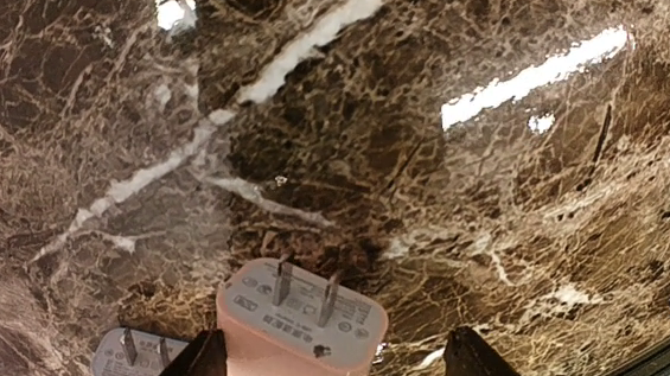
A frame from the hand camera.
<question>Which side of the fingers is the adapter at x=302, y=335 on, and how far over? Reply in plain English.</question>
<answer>About 9mm to the left.</answer>
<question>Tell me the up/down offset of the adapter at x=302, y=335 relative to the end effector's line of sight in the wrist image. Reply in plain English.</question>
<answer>Move 6mm up.</answer>
